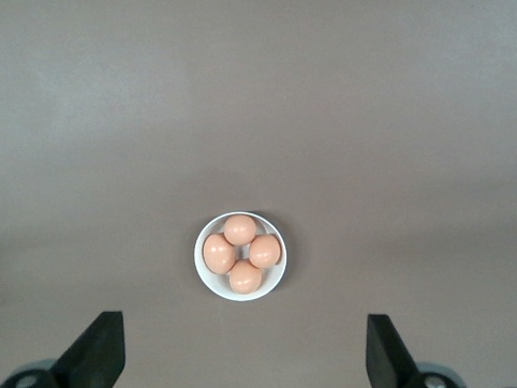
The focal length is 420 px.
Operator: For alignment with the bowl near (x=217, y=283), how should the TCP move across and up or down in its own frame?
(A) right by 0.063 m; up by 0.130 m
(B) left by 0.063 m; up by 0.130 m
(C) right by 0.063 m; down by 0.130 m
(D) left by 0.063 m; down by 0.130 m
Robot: (D) left by 0.063 m; down by 0.130 m
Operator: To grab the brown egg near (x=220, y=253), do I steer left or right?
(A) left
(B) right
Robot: (A) left
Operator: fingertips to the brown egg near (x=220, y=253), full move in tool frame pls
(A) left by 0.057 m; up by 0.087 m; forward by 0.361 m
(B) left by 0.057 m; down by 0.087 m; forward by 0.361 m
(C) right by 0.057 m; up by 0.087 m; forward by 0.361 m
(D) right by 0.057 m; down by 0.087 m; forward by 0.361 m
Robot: (B) left by 0.057 m; down by 0.087 m; forward by 0.361 m
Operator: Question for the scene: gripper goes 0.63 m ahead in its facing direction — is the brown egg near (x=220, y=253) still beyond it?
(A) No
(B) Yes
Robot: (A) No
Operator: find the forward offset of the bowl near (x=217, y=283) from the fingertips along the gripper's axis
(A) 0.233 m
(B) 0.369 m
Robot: (B) 0.369 m
